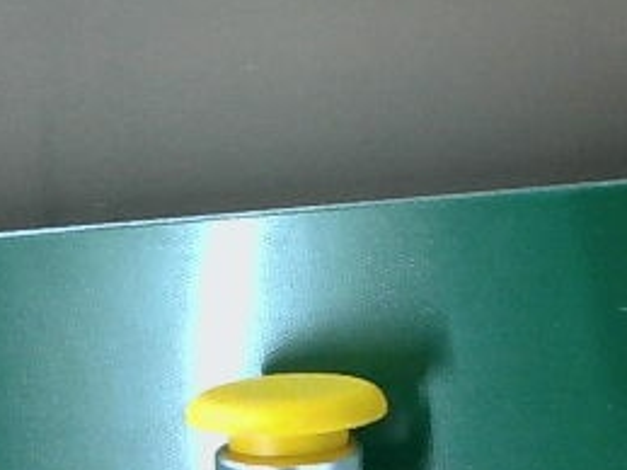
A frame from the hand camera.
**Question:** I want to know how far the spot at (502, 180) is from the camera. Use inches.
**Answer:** 11.8 inches

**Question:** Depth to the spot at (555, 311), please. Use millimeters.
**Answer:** 228 millimeters

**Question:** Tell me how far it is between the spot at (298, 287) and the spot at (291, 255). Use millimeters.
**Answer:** 7 millimeters

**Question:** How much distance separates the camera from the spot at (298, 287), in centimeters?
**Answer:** 24.6 centimeters

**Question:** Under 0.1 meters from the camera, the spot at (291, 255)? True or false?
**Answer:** false

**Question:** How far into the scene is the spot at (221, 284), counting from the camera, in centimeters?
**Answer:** 25.3 centimeters

